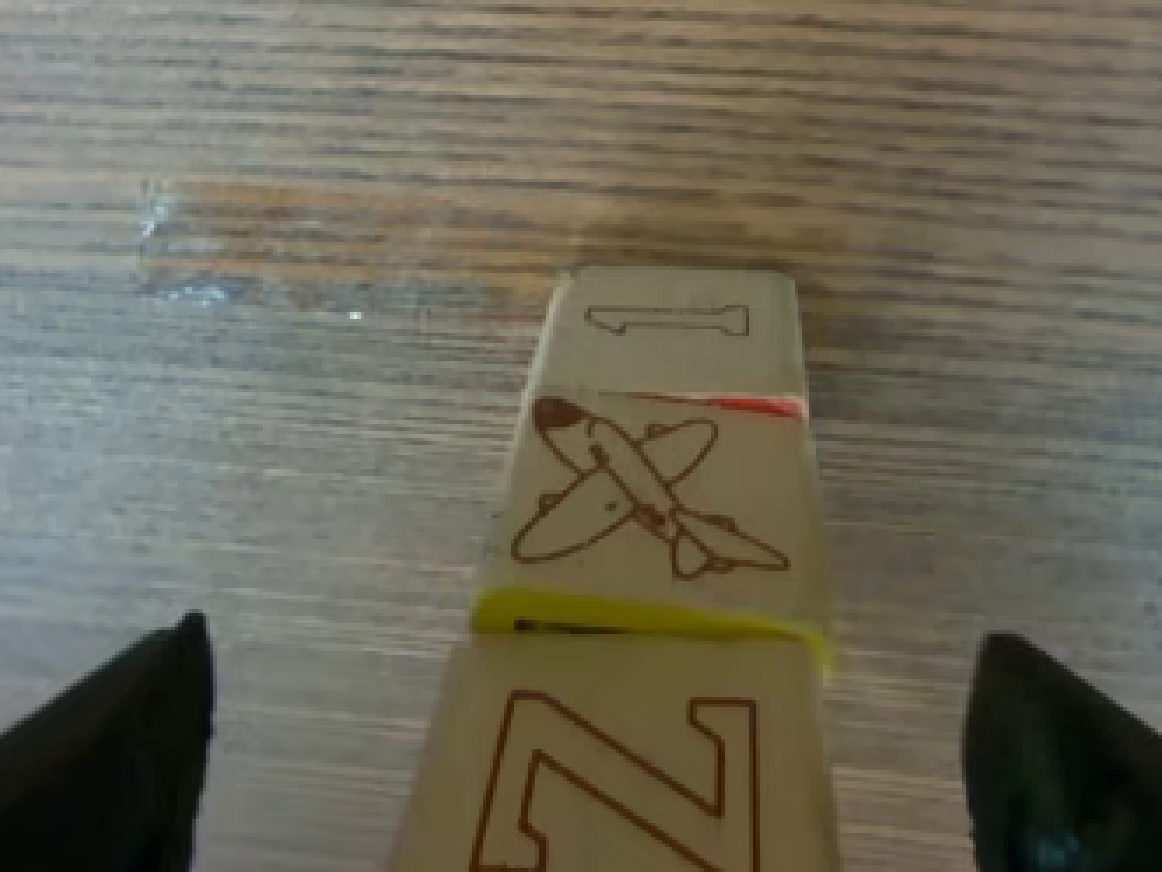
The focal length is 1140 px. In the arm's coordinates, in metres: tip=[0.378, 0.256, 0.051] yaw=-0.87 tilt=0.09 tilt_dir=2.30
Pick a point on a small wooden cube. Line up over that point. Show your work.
Small wooden cube: at (624, 782)
Spot straight below the gripper: (632, 341)
Gap right in the image ≈ 0.005 m
Gap up in the image ≈ 0.005 m (as if seen from straight overhead; perspective puts the point's pixel below the landing spot)
Image right, in the arm's axes = (cos(yaw), sin(yaw)) = (cos(-0.87), sin(-0.87)) = (0.645, -0.764)
Image up, in the arm's axes = (-sin(yaw), cos(yaw)) = (0.764, 0.645)
Move = gap right × image right + gap up × image up = 0.005 × (0.645, -0.764) + 0.005 × (0.764, 0.645) = (0.007, -0.001) m
Target = tip + move = (0.378, 0.256) + (0.007, -0.001) = (0.385, 0.255) m
Length of the move = √(0.007² + (-0.001)²) = 0.007 m
Lined up before the move (within 0.02 m)? 0.007 < 0.02, so yes
